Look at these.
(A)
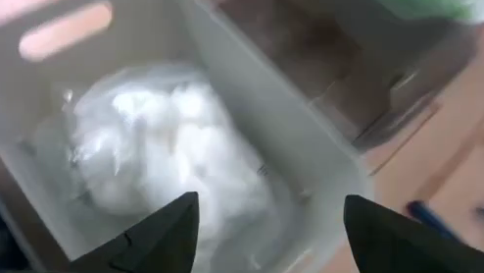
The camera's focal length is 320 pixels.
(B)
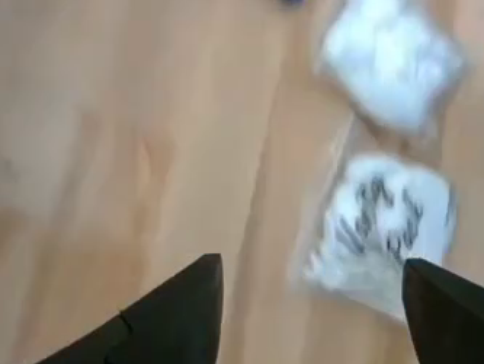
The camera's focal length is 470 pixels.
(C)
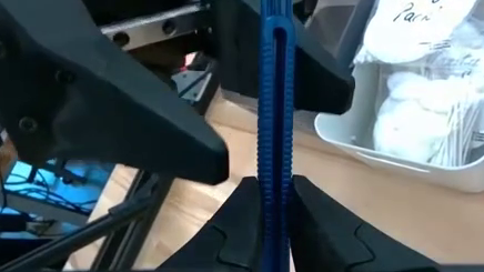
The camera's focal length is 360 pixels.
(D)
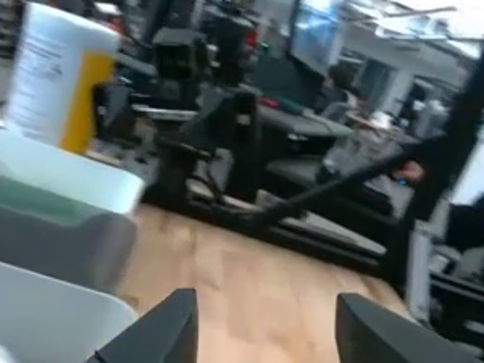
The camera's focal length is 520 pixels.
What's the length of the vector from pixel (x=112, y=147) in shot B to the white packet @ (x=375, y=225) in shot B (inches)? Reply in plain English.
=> 5 in
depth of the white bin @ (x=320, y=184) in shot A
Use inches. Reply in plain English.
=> Roughly 8 in from the viewpoint.
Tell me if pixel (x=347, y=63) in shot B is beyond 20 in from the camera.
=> No
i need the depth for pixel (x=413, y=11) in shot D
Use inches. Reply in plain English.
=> Approximately 155 in.
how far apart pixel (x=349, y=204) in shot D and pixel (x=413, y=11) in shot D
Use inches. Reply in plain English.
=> Estimated: 140 in.
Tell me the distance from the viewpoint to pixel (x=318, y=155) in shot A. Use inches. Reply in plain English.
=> Estimated at 7 in.
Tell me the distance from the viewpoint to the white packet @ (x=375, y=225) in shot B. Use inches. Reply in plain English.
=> It's about 10 in away.
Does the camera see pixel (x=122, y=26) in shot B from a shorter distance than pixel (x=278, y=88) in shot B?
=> Yes
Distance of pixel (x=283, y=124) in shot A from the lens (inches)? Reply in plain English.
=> Pixel (x=283, y=124) in shot A sits about 8 in away.
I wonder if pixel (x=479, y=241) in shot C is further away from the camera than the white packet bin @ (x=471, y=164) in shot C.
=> Yes
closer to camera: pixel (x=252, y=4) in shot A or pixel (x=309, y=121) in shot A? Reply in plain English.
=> Pixel (x=309, y=121) in shot A, it seems.
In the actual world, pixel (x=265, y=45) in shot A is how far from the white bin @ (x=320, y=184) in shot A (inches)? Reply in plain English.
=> approx 6 in
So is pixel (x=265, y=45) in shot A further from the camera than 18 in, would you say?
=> No
